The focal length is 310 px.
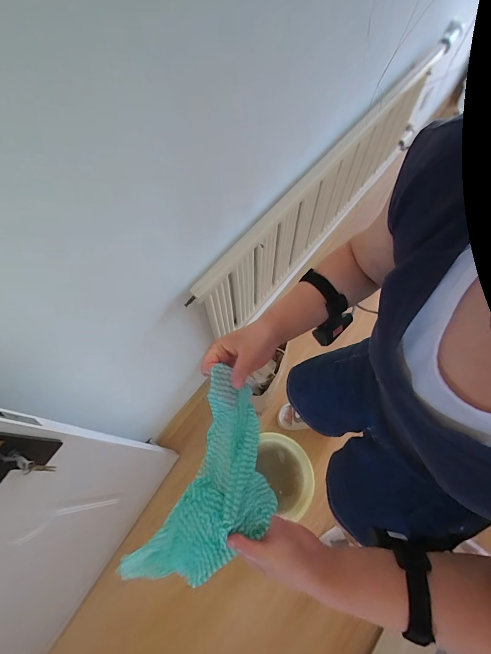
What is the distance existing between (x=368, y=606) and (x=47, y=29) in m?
0.613

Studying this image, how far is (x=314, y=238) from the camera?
4.478 feet

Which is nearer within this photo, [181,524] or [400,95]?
[181,524]

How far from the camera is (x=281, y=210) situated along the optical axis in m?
0.900

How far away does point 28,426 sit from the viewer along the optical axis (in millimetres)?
462

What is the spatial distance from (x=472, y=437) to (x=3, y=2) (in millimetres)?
470

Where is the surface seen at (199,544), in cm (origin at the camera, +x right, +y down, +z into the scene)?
(-5.3, 25.1, 35.4)

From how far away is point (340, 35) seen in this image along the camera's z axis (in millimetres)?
664

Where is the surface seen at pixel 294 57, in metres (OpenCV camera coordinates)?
(0.087, -0.476, 0.542)

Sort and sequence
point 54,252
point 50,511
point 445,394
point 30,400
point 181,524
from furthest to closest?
point 30,400 → point 50,511 → point 54,252 → point 181,524 → point 445,394

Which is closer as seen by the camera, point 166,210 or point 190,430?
point 166,210

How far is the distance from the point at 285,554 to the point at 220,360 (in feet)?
0.774

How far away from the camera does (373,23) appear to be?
0.741 meters

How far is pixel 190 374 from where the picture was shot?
49.35 inches

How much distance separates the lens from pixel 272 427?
4.308 feet

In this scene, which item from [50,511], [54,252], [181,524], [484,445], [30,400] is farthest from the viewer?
[30,400]

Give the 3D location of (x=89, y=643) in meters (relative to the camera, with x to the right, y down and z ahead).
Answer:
(-0.552, 1.121, 1.089)

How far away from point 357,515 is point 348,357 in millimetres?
356

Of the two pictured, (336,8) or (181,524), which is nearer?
(181,524)

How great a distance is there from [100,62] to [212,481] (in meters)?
0.460

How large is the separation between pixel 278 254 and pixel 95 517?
3.323 ft

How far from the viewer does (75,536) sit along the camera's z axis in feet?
2.736

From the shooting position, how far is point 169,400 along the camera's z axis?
4.103ft
